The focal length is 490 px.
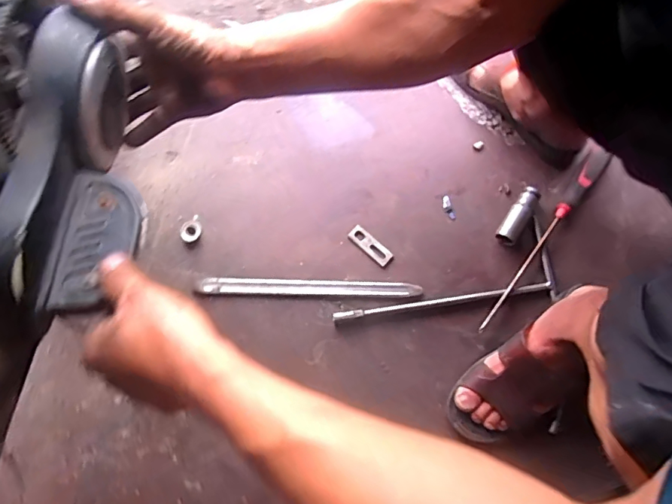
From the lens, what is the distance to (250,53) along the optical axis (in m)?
0.391

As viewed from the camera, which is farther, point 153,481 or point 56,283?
point 153,481

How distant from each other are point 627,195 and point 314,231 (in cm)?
41.8

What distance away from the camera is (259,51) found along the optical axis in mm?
392

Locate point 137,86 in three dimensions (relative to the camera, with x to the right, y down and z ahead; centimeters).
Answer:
(-19.2, -16.0, 47.3)

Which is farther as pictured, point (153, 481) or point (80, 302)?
point (153, 481)

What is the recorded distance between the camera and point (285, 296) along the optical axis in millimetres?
631

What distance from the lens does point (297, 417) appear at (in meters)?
0.242

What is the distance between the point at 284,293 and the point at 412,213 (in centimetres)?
19.9

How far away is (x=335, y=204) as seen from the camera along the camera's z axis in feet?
2.169

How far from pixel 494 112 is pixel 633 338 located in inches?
19.95

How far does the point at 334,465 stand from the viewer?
0.222m

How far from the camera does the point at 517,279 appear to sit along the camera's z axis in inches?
24.66

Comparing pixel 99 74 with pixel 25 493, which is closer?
pixel 99 74

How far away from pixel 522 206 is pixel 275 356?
36.8 centimetres

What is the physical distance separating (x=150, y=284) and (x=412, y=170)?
0.437 meters

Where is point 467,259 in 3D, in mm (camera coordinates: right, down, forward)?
(172, 10, 640)

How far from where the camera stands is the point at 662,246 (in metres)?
0.639

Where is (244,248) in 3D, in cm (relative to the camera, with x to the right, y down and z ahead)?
(-12.0, -0.4, 64.3)

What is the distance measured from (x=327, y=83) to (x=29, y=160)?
22.7 cm

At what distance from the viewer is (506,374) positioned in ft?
1.833
